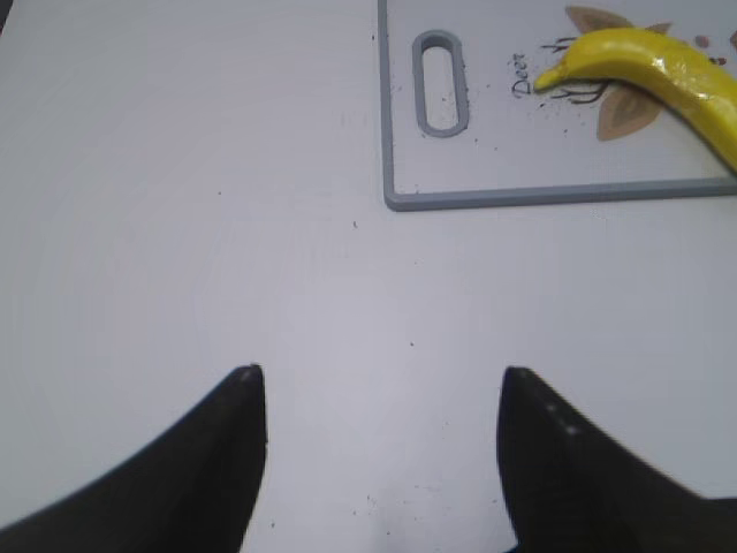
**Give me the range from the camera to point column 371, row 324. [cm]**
About 36.7 cm from the camera.

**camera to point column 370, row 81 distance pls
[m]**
Its depth is about 0.464 m.

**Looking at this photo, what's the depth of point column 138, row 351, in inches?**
I'd say 14.5 in.

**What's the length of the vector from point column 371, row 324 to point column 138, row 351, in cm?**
15.2 cm or so.

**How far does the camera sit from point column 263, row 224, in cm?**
Looks like 40.7 cm.

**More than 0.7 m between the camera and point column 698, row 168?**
no

